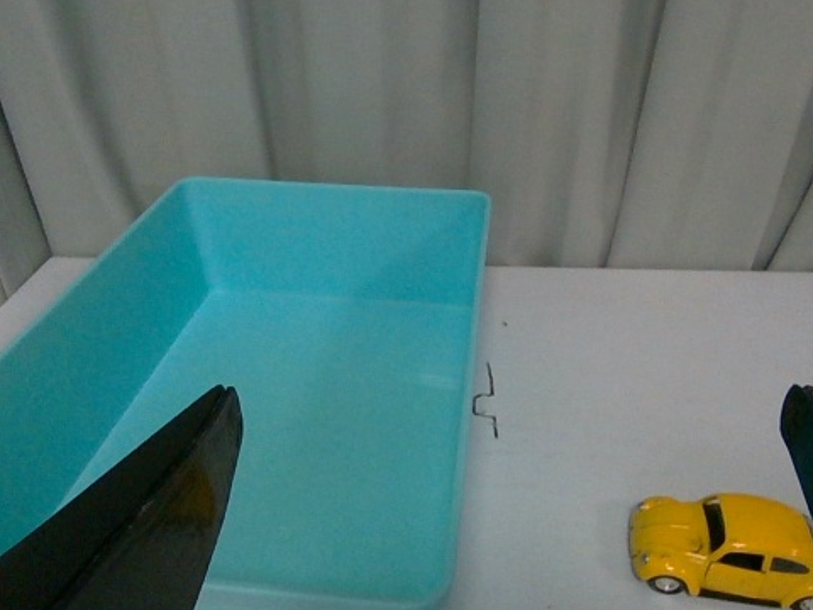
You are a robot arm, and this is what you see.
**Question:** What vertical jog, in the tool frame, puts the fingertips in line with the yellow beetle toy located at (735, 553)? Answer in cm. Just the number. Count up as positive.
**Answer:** -21.9

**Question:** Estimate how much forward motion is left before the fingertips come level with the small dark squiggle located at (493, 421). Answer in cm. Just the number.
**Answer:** 25.0

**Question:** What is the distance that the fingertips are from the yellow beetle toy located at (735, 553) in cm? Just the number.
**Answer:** 28.7

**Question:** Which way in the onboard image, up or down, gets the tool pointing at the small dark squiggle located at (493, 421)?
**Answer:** down

